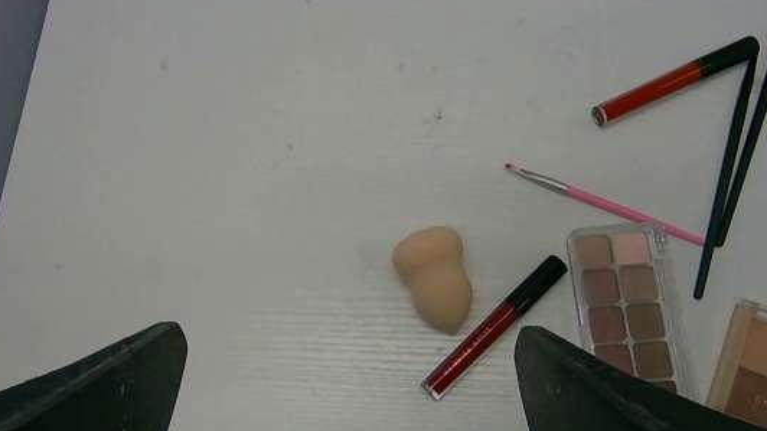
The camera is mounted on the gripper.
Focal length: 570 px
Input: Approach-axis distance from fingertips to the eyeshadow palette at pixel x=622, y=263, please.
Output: About 0.121 m.
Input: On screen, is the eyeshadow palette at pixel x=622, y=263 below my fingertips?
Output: No.
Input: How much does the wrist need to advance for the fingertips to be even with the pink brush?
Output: Close to 0.168 m.
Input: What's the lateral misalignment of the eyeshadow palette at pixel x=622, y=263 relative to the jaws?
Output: Probably 0.145 m right.
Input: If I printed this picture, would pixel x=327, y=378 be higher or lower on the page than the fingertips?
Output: In the picture, pixel x=327, y=378 appears lower than the fingertips.
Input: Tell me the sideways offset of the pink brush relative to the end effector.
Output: Approximately 0.111 m right.
